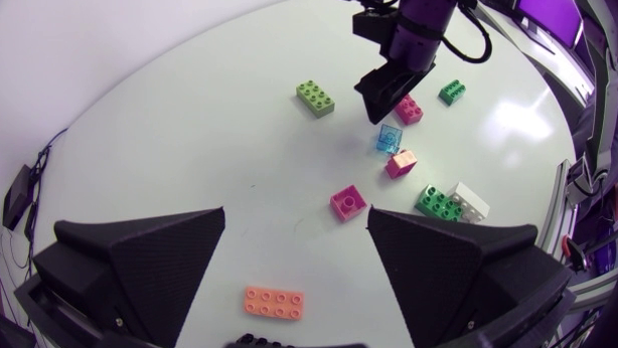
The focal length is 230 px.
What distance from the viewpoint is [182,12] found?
0.411 metres

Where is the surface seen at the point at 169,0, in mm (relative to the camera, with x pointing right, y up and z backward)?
(-338, 420, -359)

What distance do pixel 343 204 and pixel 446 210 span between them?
135 millimetres

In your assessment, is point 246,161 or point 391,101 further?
point 246,161

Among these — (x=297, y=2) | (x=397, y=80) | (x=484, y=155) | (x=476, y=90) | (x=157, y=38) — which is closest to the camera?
(x=397, y=80)

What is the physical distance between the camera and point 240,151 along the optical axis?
317mm

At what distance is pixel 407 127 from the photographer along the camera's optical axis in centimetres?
33.1

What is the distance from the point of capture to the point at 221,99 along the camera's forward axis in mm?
365

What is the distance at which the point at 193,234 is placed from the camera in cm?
7.8

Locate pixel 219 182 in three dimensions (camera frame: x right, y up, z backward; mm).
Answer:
(-121, -13, -296)

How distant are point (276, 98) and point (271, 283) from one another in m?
0.279

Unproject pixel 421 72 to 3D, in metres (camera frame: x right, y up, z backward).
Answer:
(0.133, 0.114, -0.225)

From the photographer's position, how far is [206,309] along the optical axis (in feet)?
0.727

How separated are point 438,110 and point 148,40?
2.248 feet

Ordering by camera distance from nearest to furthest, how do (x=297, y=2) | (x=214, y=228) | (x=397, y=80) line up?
(x=214, y=228) < (x=397, y=80) < (x=297, y=2)

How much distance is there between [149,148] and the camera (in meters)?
0.323

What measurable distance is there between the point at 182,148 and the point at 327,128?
22.9 centimetres

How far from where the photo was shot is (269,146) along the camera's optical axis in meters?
0.320

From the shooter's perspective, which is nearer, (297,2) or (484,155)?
(484,155)

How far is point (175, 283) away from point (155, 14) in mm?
617

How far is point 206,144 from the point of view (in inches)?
12.74

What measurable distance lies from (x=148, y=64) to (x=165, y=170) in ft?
1.211
